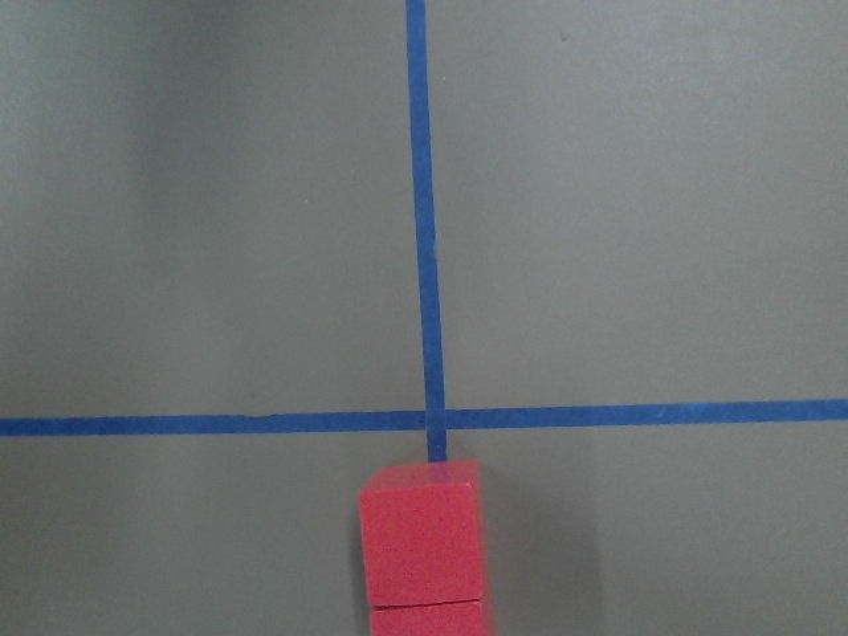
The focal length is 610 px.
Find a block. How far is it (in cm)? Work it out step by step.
Position in the image: (419, 509)
Endpoints: (417, 464), (429, 604)
Size in the image = sqrt((429 - 417)^2 + (604 - 464)^2) = 141 px
True size: about 6.4 cm
Distance = focal length * true size / size in the image = 610 * 6.4 / 141 = 27.7 cm
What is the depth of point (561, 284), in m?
0.313
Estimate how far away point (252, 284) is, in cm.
33.6
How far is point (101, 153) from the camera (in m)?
0.351
